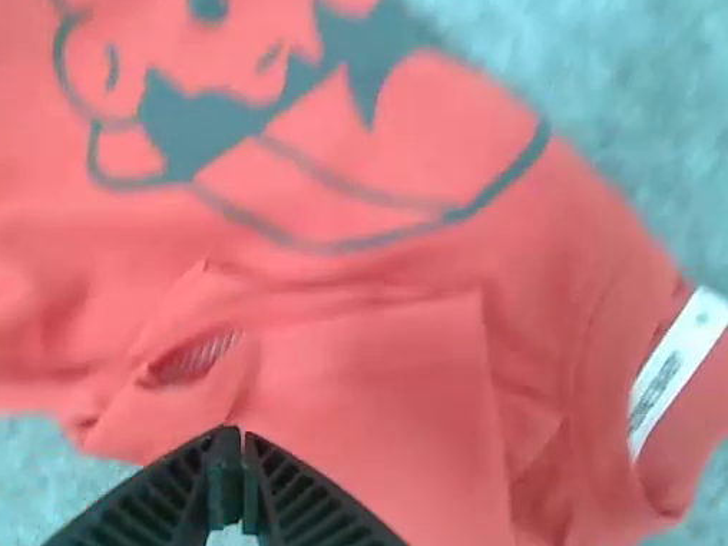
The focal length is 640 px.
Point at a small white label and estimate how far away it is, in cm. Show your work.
Pixel: (701, 324)
Edges: (650, 359), (685, 383)
Apparent size = √((685 - 650)² + (383 - 359)²) = 42 px
Physical size ≈ 1.1 cm
Depth = focal length · physical size / apparent size = 640 · 1.1 / 42 = 16.8 cm
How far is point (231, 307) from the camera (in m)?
0.165
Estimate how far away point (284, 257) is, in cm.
16.9
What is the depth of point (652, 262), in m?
0.165
